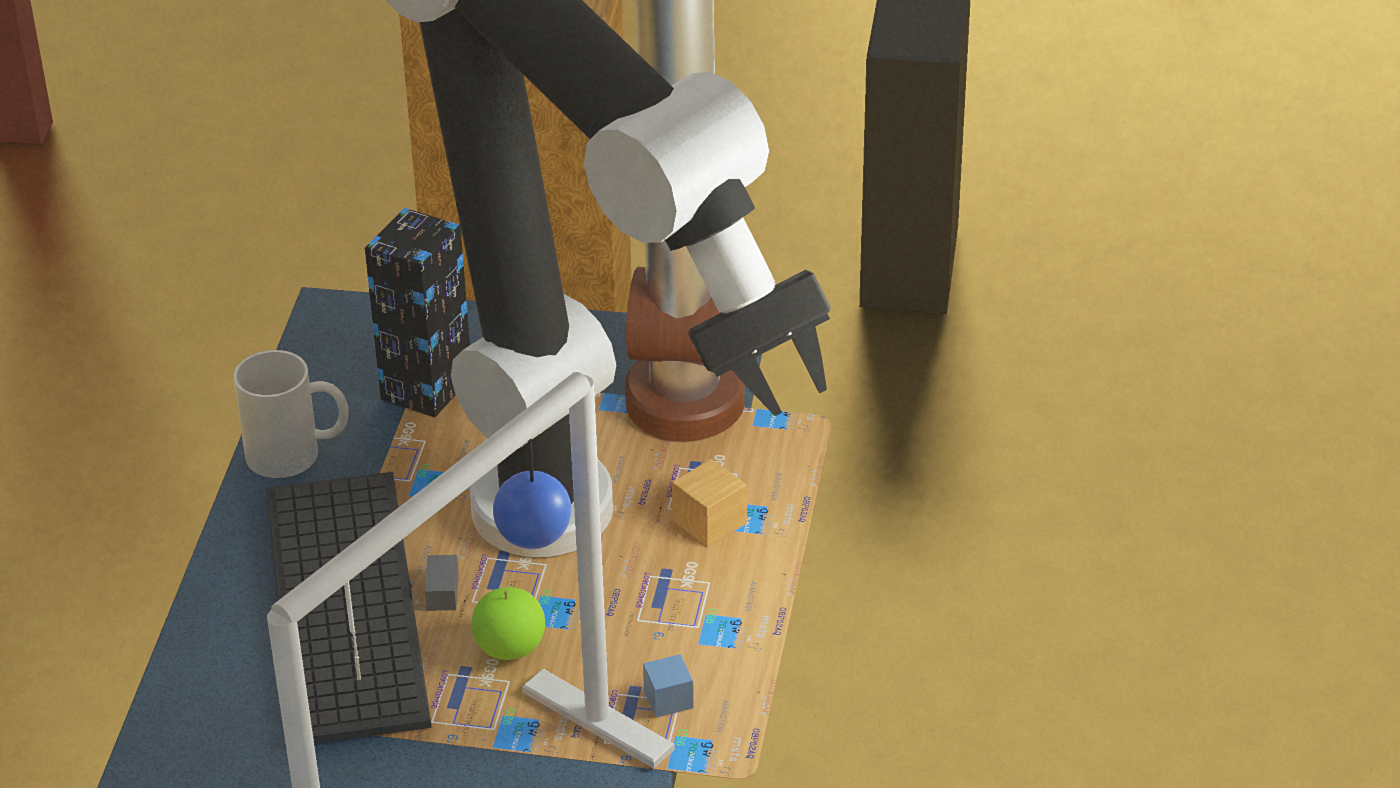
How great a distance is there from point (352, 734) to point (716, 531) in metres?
0.431

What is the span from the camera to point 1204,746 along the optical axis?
147.64 inches

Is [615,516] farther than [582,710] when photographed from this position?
Yes

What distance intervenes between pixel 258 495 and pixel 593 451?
598mm

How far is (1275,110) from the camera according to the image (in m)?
4.867

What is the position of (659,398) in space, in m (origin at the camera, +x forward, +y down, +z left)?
(3.027, 0.005, 0.042)

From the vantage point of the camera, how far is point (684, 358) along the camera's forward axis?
2975 mm

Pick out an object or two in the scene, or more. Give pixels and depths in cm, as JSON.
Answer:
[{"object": "box", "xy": [417, 309], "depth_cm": 297.4}, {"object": "cube", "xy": [709, 502], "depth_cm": 287.3}]

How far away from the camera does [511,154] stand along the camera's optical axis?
8.717ft

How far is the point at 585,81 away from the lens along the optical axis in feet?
8.207

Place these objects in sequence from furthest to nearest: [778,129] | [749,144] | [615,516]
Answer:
[778,129] → [615,516] → [749,144]

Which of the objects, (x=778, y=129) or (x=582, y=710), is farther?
(x=778, y=129)

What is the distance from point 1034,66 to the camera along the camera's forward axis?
4.978m

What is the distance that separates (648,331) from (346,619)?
430mm

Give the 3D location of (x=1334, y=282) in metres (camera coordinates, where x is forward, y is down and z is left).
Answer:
(4.501, -0.172, -0.981)

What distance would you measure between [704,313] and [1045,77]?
7.012ft

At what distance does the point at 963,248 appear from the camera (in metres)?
4.581

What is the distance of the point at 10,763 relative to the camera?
375.3cm
